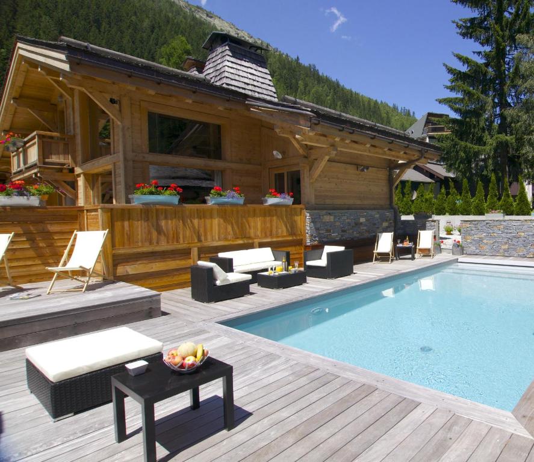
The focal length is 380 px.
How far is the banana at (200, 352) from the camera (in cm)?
255.9
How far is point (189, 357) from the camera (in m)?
2.510
